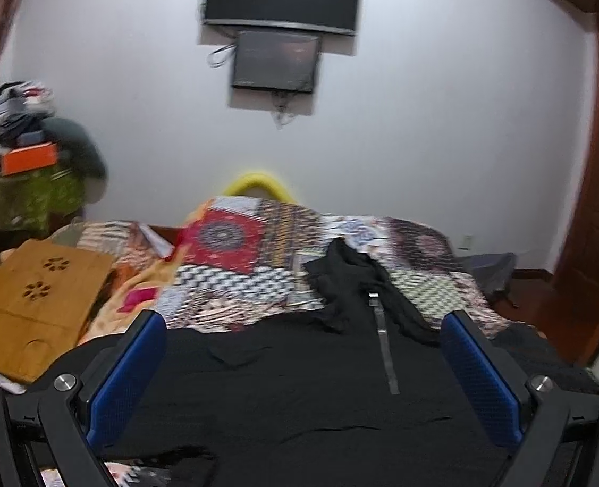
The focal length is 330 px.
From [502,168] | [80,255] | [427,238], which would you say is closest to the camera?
[80,255]

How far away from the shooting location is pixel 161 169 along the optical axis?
5.249 feet

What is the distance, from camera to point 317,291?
23.34 inches

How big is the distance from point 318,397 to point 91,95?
1.832 m

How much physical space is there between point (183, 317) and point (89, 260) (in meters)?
0.468

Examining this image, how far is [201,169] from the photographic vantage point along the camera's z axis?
1616 mm

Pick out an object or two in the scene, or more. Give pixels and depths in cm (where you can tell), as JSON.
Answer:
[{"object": "hoodie", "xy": [302, 409], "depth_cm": 36.9}, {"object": "bamboo lap tray", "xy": [26, 303]}]

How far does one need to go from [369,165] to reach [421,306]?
1.087 m

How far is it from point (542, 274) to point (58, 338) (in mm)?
2745

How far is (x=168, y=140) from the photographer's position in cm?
153.7

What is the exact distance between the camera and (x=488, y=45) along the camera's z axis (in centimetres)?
135.0

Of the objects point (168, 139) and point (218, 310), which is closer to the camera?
point (218, 310)

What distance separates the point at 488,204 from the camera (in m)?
1.754

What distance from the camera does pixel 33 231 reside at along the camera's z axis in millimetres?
1205

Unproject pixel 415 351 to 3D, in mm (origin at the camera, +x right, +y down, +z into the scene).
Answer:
(196, 185, 510)

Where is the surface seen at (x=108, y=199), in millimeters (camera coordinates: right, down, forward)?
(-1106, -240, 1647)

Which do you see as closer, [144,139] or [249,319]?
[249,319]

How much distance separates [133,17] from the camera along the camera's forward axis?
1237 millimetres
